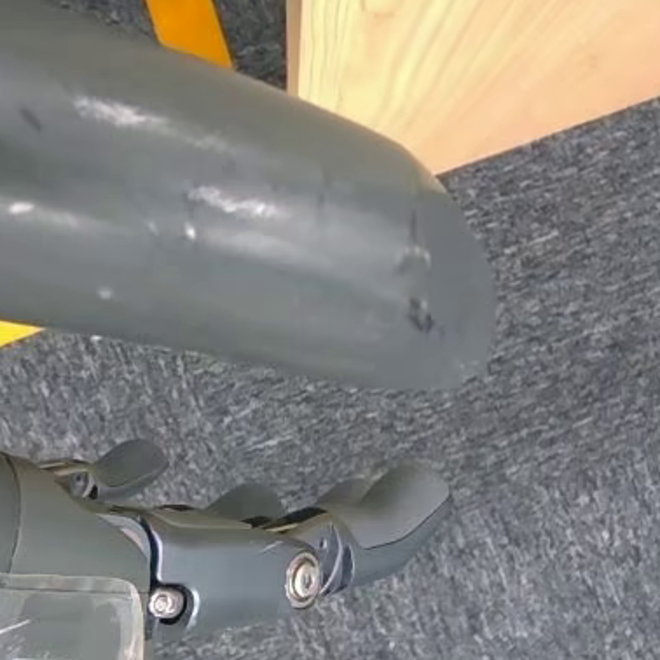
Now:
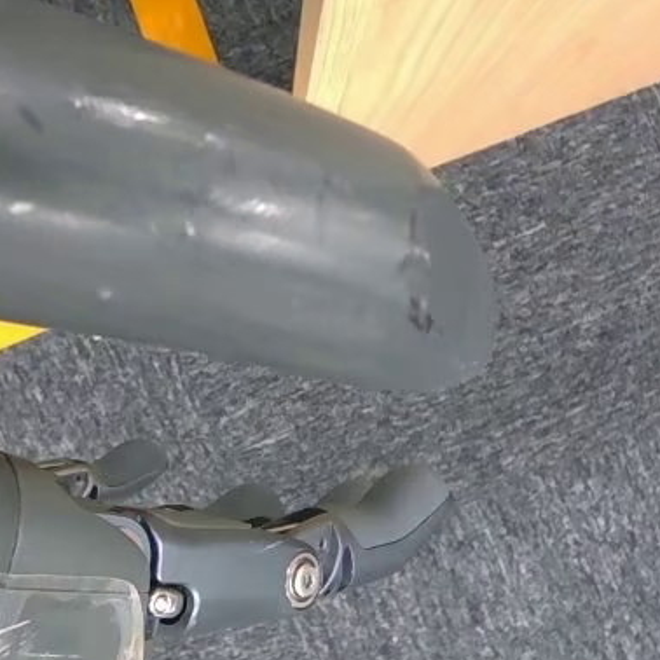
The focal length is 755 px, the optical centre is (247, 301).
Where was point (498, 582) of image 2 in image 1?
[498, 591]
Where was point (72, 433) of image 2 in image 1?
[76, 429]
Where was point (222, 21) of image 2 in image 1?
[236, 19]
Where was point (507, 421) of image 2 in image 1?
[512, 430]
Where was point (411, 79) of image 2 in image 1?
[407, 93]
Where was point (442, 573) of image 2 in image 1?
[441, 580]
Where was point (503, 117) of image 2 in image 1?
[515, 125]
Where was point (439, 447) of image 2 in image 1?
[442, 455]
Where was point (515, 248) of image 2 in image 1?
[527, 256]
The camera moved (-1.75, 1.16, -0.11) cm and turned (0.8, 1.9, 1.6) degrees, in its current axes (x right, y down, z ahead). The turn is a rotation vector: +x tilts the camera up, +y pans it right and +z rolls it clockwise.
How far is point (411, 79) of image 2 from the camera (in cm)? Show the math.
Match in image 1: (407, 93)
Lens distortion: small
With the camera's turn undone = (407, 93) rotated by (-0.8, -1.9, -1.6) degrees = (375, 102)
Shift in x = 375 - 411 = -36 px
Pixels from centre = 375 - 247 = 128 px
Depth = (focal length * move right - pixels from centre * move ahead) / shift = (755 * (-1.75) - 128 * (-0.11)) / (-36) = (-1321.25 - (-14.08)) / (-36) = -1307.17 / (-36) = 36.3 cm
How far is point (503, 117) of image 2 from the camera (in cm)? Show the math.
Match in image 1: (515, 125)
Lens distortion: small
With the camera's turn undone = (515, 125) rotated by (-0.8, -1.9, -1.6) degrees = (482, 131)
Shift in x = 482 - 503 = -21 px
Pixels from centre = 482 - 247 = 235 px
Depth = (focal length * move right - pixels from centre * move ahead) / shift = (755 * (-1.75) - 235 * (-0.11)) / (-21) = (-1321.25 - (-25.85)) / (-21) = -1295.4 / (-21) = 61.7 cm
